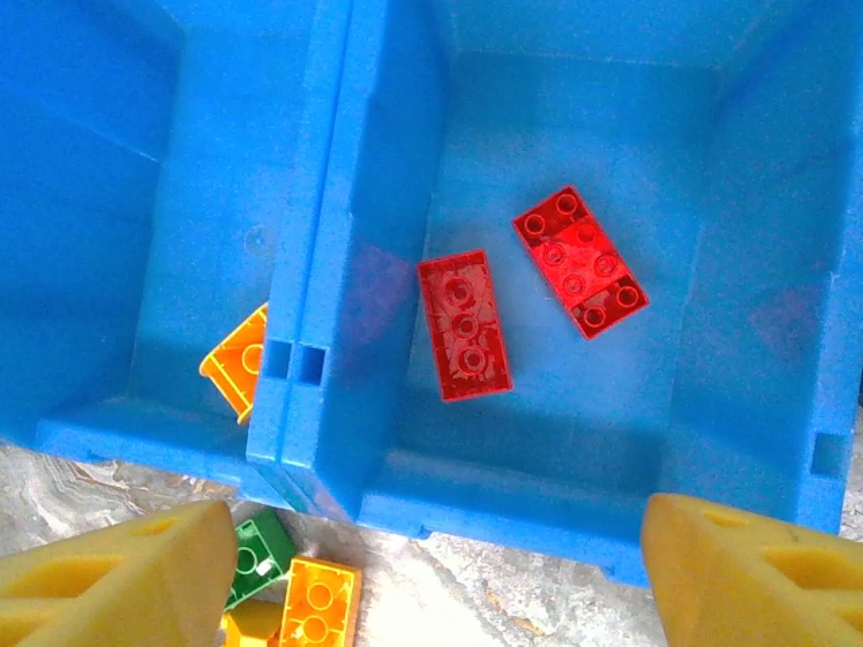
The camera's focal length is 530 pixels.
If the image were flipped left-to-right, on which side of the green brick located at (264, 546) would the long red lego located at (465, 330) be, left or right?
left
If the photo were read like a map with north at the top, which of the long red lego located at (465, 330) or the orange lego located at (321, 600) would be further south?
the orange lego
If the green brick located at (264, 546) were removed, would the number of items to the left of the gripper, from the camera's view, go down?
yes
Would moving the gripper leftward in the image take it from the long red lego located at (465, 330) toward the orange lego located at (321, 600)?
yes
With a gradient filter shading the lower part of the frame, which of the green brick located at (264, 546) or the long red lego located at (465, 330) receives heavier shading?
the green brick
